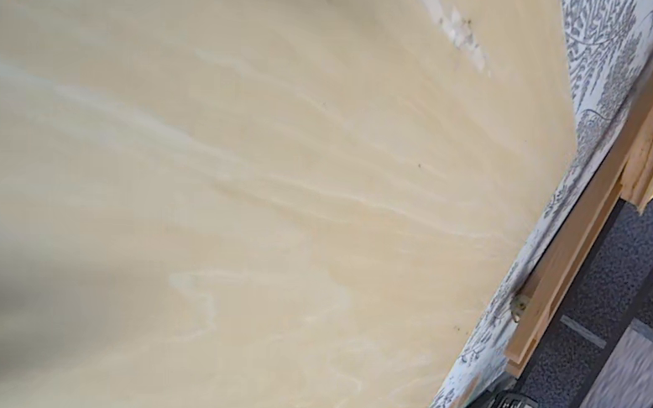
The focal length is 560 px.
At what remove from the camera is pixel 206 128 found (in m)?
0.106

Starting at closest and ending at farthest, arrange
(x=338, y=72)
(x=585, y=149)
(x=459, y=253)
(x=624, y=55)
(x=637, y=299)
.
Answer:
(x=338, y=72) → (x=459, y=253) → (x=624, y=55) → (x=585, y=149) → (x=637, y=299)

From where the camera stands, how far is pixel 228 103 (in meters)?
0.108

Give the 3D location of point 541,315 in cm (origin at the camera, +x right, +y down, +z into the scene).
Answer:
(17.2, 8.3, 42.0)

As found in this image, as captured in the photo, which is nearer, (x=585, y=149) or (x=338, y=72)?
(x=338, y=72)

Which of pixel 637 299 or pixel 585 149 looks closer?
pixel 585 149

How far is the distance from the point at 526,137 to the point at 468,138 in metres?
0.068

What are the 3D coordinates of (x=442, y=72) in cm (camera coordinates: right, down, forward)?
(3.5, -3.5, 16.4)

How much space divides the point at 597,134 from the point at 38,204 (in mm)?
420

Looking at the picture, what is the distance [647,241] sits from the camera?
2.315 feet

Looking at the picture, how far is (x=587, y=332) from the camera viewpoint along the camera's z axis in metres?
0.749

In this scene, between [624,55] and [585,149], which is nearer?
[624,55]

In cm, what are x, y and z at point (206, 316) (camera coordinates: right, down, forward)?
(-2.5, 2.4, 13.1)

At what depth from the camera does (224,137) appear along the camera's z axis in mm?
110

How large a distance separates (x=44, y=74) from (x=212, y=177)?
0.035 m

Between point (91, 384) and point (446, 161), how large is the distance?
12.7 centimetres

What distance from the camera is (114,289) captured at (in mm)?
107

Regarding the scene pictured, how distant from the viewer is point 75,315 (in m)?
0.103

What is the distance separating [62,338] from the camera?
0.103m

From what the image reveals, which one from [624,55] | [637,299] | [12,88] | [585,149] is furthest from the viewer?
[637,299]

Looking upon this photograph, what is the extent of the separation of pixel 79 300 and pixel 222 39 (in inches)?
1.83

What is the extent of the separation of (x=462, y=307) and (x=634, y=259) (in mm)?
536

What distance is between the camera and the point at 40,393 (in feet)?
0.343
